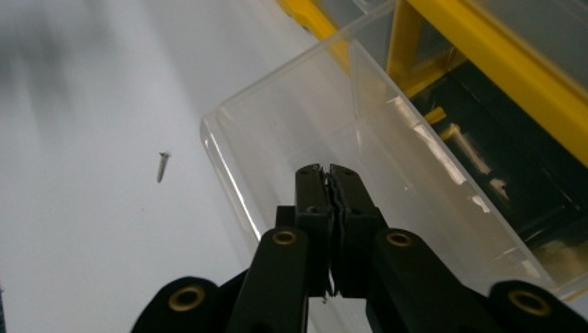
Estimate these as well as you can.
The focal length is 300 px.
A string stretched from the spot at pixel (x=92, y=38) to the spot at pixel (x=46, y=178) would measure 6.3 in.
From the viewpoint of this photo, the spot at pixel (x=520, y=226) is 6.9 in away.
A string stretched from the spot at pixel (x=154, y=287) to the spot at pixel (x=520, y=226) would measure 9.6 in.
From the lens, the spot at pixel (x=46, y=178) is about 10.9 in away.
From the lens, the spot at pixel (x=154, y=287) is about 8.6 in away.
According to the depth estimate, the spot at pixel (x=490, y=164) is 7.4 in from the camera.
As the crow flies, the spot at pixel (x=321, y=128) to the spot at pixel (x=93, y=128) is 8.5 in.
